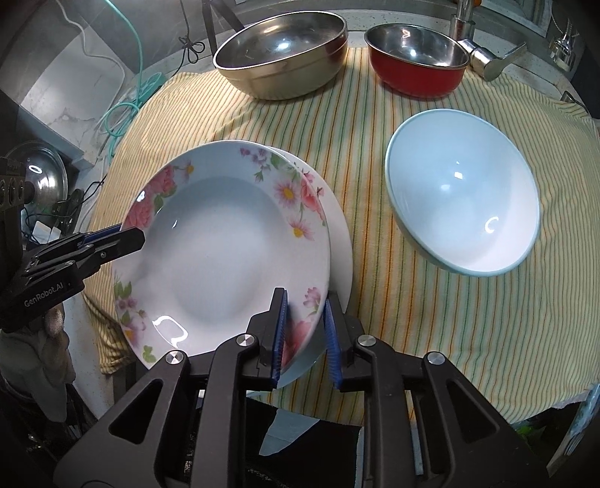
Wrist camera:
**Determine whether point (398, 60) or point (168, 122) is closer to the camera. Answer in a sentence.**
Point (398, 60) is the nearer one.

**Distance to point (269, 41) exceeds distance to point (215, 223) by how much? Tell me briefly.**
Estimated 3.8 cm.

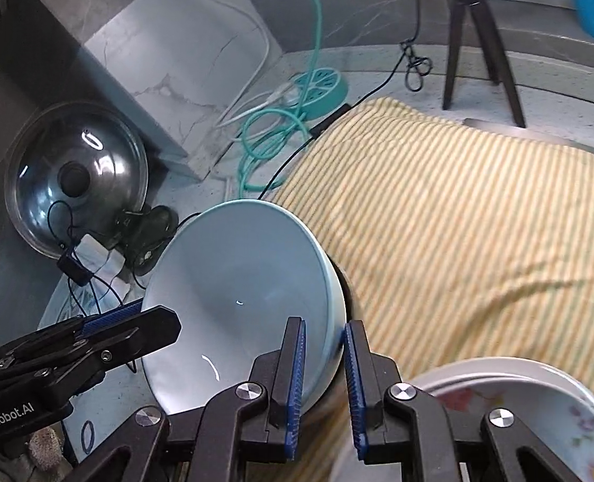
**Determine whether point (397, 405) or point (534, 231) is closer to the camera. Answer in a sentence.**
Point (397, 405) is the nearer one.

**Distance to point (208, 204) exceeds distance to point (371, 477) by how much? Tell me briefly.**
Estimated 35.5 cm.

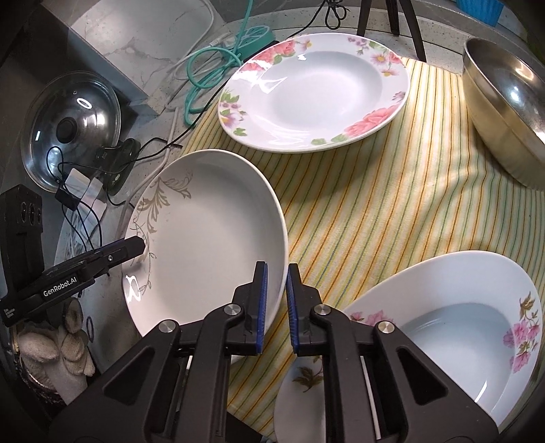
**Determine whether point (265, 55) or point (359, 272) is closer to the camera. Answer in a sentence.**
Point (359, 272) is the nearer one.

